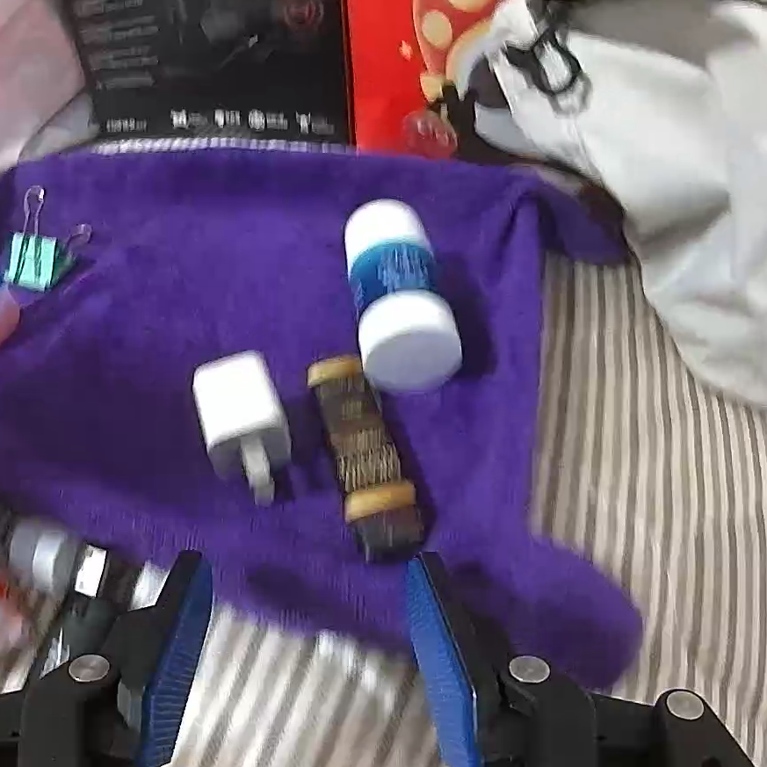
- Could a parallel gripper set to 4.8cm close around the white square plastic charger block? (yes/no)
- Yes
- Now determine: the thick purple towel near (212, 256) or the white square plastic charger block, which is farther from the camera?
- I'd go with the thick purple towel.
- Determine the length of the white square plastic charger block.
- My estimate is 5.1cm.
